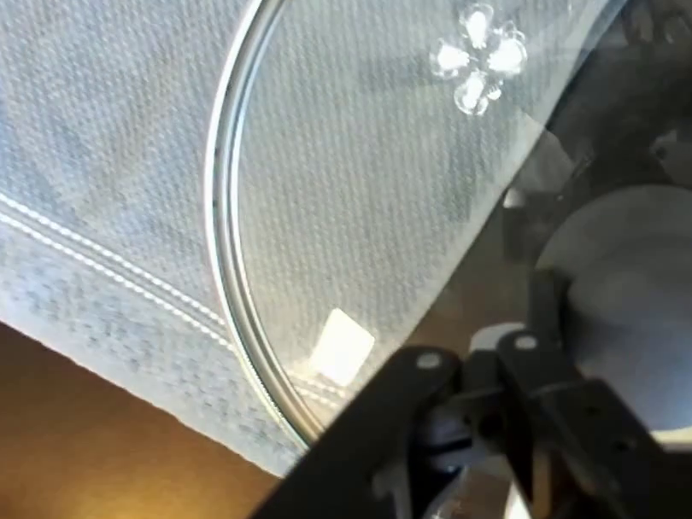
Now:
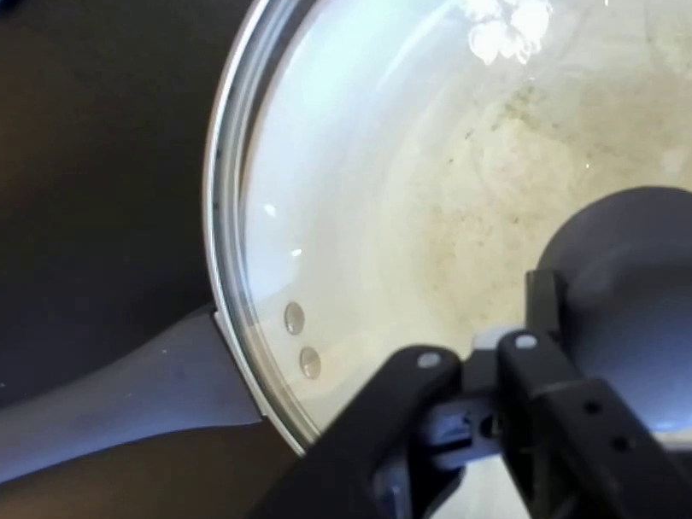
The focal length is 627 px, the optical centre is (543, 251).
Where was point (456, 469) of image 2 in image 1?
on the gripper
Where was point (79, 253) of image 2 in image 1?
out of view
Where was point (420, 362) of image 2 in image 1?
on the gripper
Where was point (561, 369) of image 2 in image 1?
on the gripper
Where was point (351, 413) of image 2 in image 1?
on the gripper
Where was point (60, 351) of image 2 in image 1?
out of view
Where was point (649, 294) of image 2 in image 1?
moved
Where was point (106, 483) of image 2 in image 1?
out of view
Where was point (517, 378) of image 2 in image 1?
on the gripper
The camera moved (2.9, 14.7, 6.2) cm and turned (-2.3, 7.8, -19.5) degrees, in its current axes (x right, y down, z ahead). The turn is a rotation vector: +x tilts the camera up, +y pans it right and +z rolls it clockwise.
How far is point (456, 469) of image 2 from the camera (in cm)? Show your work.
Match in image 1: it moves with the camera, so can't triangulate
Depth ~ 11.9 cm
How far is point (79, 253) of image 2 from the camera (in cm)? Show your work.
Match in image 1: out of view, so can't triangulate
Depth ~ 28.4 cm
